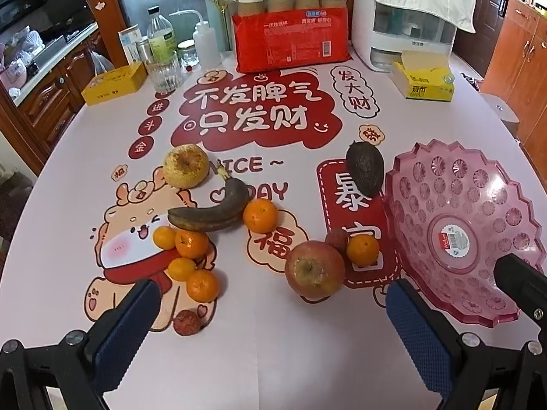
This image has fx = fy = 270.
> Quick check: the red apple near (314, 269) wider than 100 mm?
No
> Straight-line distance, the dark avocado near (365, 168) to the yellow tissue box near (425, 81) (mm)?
Approximately 329 mm.
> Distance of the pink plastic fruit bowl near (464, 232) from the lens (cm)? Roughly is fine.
It's 32 cm away.
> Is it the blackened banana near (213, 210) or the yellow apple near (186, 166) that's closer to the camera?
The blackened banana sits closer.
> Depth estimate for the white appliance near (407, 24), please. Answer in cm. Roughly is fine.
45 cm from the camera.
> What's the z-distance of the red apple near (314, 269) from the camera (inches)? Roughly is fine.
The depth is 11 in.
